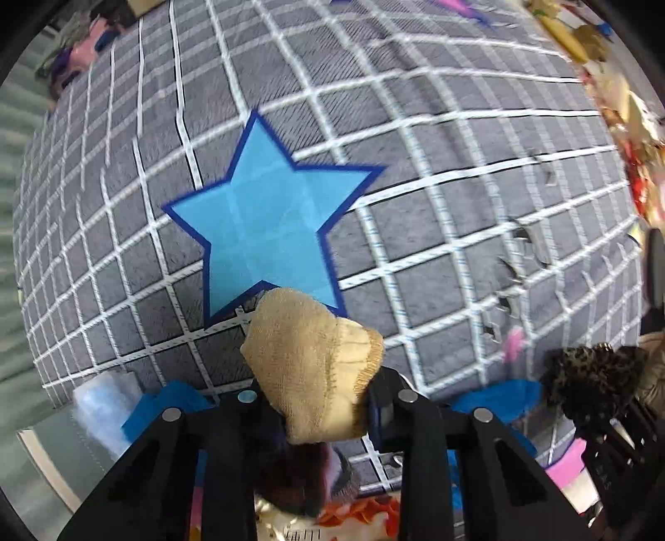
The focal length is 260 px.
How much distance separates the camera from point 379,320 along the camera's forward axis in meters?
0.116

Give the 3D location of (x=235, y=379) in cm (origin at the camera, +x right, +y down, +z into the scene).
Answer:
(-4.9, 5.2, 12.5)

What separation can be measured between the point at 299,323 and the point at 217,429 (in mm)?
43

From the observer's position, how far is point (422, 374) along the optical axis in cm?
11.7

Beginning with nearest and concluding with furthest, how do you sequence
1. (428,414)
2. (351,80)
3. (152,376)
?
(428,414) → (351,80) → (152,376)

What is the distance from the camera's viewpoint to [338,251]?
0.115 m

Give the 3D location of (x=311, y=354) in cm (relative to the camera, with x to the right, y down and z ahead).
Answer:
(-0.4, 2.2, 7.7)

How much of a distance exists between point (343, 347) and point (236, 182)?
0.094 meters

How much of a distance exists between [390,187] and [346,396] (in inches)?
3.58

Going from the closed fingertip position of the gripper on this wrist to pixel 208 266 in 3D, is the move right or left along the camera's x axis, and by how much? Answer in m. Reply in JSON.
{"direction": "left", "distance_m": 0.060}

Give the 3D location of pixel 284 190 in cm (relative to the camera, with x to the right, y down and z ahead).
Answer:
(-2.0, -4.4, 11.4)

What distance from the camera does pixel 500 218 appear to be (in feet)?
0.351

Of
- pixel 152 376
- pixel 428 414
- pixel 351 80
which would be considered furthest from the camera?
pixel 152 376

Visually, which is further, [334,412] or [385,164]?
[385,164]

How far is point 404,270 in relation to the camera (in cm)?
11.3

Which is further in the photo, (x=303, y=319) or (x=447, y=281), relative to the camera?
(x=447, y=281)

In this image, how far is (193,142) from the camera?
4.46 inches

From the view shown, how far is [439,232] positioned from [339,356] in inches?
2.97

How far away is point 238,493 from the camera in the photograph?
4.0 centimetres

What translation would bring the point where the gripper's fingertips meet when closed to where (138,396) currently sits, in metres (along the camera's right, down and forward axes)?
(-0.134, 0.046, 0.001)

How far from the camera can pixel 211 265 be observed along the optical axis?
12.0 centimetres

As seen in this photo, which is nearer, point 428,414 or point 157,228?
point 428,414

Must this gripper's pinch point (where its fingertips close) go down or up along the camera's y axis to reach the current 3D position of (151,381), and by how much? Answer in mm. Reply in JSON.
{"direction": "down", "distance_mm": 29}

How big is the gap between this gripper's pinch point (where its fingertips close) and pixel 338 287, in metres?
0.036

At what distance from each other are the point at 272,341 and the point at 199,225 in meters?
0.078

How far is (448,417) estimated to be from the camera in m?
0.070

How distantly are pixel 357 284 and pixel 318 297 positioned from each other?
0.019 m
